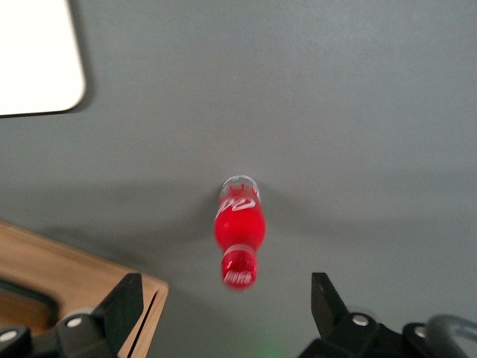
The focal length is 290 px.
Prompt: Question for the scene: gripper goes 8 inches ahead in its facing direction — is the bottle still beyond it? Reply YES or NO.
Response: NO

